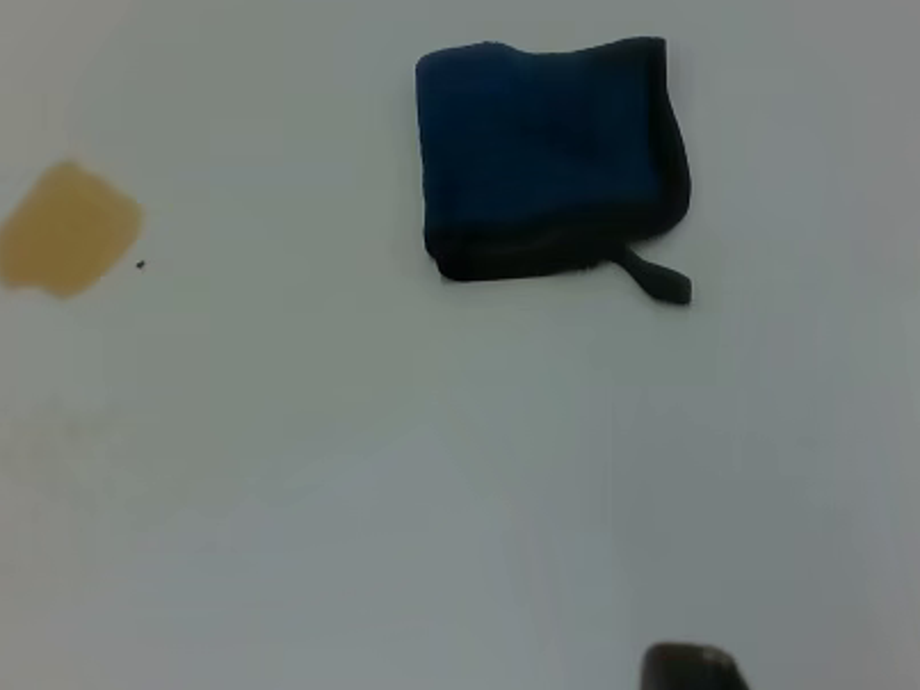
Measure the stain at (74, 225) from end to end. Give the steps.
True span ≈ 6.1 cm
Edge pixels: (24, 287), (109, 182)
Apparent span = sqrt((109 - 24)^2 + (287 - 182)^2) = 135 px
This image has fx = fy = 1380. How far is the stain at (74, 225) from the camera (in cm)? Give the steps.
Depth = focal length * true span / apparent span = 1380 * 6.1 / 135 = 62.4 cm
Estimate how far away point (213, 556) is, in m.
0.52
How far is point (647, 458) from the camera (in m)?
0.52
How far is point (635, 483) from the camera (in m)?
0.51
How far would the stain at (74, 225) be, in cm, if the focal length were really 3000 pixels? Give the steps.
Depth = focal length * true span / apparent span = 3000 * 6.1 / 135 = 135.6 cm
